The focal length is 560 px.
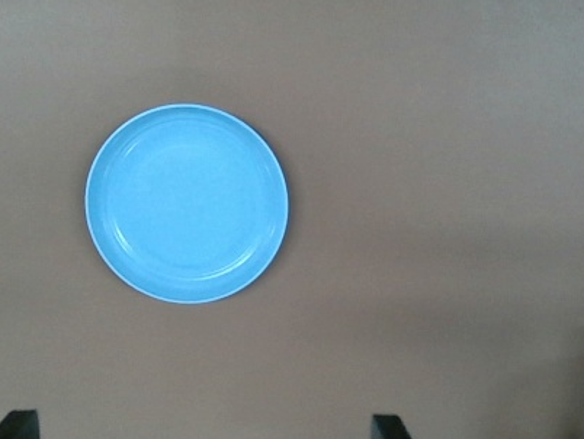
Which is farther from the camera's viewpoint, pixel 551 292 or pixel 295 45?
pixel 551 292

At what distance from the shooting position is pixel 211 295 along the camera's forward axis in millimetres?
569

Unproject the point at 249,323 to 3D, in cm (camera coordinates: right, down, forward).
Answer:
(-4.6, 11.0, 59.3)

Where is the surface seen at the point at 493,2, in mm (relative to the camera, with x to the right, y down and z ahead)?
(187, -203, 540)

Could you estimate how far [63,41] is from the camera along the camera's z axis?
1.717 feet

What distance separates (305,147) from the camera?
558 millimetres

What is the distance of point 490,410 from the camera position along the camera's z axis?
0.629 m

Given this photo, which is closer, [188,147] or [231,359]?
[188,147]

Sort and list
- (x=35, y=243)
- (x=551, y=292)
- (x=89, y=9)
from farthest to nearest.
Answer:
(x=551, y=292)
(x=35, y=243)
(x=89, y=9)

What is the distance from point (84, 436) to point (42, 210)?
0.261 m

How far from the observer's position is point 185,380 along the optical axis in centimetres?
60.3

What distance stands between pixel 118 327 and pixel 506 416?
0.433 meters

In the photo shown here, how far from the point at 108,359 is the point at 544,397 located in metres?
0.475

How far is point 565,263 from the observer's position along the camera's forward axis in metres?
0.598

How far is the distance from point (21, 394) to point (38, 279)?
0.137 meters

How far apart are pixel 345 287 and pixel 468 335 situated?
14.3 cm

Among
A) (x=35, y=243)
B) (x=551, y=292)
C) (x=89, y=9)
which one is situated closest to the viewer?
(x=89, y=9)

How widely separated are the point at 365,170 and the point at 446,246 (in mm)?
116

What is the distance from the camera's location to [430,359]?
0.612 m

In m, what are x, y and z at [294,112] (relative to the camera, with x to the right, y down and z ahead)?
(0.001, -0.104, 0.550)

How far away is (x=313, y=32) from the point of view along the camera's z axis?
535 millimetres

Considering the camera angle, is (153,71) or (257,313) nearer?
(153,71)

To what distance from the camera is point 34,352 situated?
1.925ft
